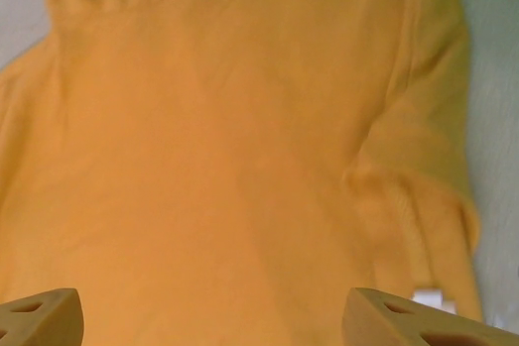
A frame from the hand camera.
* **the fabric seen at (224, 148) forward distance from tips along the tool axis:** 122 mm.
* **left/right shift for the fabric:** 6 mm to the right.
